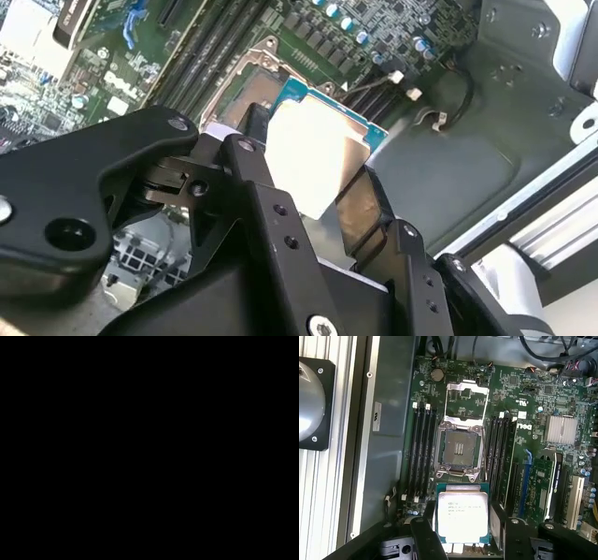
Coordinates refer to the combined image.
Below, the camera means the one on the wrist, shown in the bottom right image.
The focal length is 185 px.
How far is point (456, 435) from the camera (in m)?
0.30
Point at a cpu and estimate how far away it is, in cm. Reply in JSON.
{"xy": [462, 515], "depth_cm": 15.3}
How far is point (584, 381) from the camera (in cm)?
29.5
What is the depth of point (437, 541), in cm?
8.6
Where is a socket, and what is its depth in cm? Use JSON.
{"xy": [460, 450], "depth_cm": 30.1}
